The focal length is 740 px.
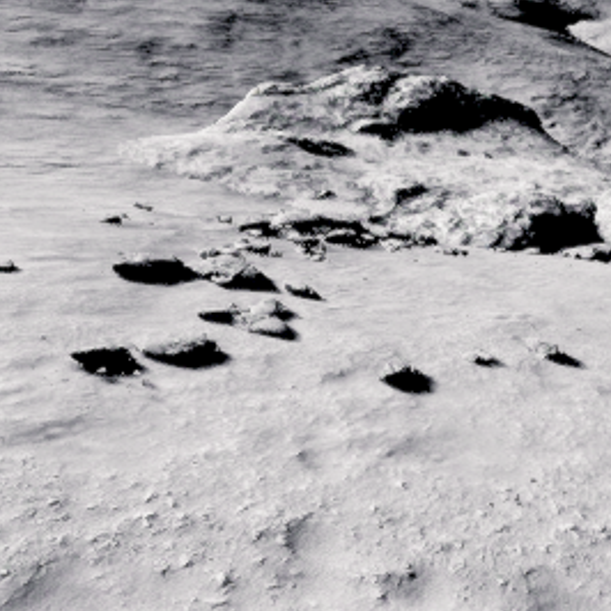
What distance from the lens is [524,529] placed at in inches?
299

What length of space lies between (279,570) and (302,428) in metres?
2.53

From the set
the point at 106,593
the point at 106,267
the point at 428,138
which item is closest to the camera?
the point at 106,593

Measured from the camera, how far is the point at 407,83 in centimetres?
4493

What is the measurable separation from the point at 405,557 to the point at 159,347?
16.5 feet

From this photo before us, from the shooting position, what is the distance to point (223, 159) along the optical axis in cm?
2998

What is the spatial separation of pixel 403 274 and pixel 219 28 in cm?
5850

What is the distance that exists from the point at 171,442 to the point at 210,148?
944 inches

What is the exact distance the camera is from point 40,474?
25.3ft

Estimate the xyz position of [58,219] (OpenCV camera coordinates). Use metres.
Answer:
(-6.27, -2.34, 19.06)

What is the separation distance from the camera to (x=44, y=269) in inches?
573

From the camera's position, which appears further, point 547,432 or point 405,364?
point 405,364

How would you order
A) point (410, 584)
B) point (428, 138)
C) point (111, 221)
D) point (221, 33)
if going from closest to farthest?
1. point (410, 584)
2. point (111, 221)
3. point (428, 138)
4. point (221, 33)

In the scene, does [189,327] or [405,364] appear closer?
[405,364]

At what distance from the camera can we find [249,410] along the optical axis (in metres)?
9.48

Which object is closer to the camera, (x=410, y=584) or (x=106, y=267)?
(x=410, y=584)

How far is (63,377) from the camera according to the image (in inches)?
389

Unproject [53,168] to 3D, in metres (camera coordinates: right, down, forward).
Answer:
(-8.76, -4.95, 25.81)

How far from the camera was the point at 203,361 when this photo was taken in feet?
35.5

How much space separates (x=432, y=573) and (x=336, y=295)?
837 cm

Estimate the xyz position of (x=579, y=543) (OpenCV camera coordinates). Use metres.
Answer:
(2.68, 2.23, 7.48)

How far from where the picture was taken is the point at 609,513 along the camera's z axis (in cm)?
800

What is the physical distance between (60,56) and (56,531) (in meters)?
50.5
